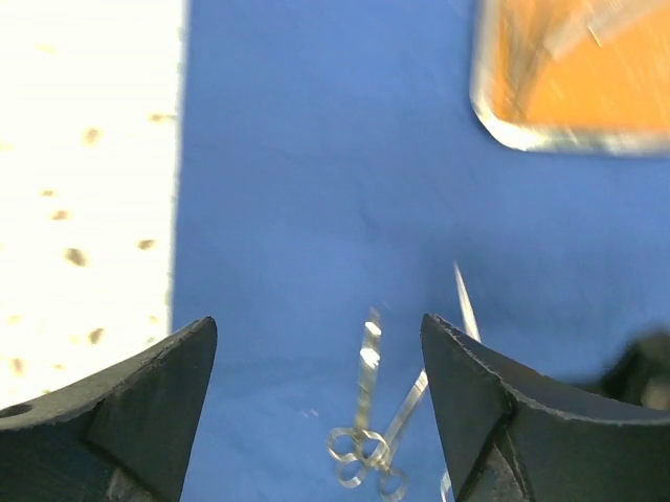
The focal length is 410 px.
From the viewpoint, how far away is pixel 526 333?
1.158 feet

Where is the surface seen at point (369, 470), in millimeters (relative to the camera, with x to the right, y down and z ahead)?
(24, 192, 361)

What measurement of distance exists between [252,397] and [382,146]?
0.243 m

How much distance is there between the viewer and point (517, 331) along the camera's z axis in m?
0.353

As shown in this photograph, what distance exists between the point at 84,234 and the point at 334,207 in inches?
8.47

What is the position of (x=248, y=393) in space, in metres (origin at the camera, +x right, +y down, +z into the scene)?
(-0.081, 0.122, 0.354)

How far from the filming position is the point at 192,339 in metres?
0.123

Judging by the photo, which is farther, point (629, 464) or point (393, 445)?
point (393, 445)

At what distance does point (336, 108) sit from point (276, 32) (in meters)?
0.078

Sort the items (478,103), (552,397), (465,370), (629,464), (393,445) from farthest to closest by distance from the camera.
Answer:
(393,445), (478,103), (465,370), (552,397), (629,464)

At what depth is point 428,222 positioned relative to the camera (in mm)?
348

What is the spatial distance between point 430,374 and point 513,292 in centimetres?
24.7

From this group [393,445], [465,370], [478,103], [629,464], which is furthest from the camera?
[393,445]

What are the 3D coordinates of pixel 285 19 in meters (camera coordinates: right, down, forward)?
(-0.046, -0.192, 0.331)

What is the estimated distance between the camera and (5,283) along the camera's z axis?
348 mm

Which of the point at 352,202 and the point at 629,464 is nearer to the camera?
the point at 629,464

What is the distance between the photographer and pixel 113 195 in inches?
13.50

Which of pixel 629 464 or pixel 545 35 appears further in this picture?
pixel 545 35

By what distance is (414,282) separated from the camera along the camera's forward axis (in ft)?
1.152

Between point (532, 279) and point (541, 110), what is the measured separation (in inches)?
5.63

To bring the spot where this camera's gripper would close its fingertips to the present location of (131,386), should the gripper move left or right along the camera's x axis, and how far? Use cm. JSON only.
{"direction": "left", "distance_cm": 3.7}

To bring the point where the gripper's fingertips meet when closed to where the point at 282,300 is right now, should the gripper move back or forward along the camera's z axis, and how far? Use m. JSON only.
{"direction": "forward", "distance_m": 0.202}

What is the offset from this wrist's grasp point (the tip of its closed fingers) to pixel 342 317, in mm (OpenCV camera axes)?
(9, 30, 204)

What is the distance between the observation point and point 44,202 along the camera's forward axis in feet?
1.124

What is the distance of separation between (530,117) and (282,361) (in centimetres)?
29.4

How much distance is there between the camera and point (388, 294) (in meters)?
0.352

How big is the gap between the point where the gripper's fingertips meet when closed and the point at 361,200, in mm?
211
